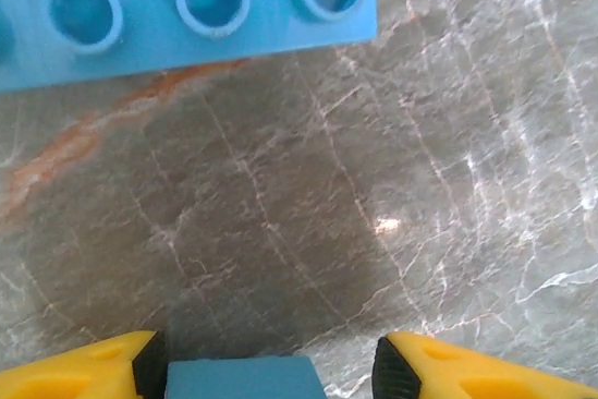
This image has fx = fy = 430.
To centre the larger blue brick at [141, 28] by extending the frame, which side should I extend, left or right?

Left.

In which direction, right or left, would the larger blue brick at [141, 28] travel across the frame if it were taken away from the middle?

Left.

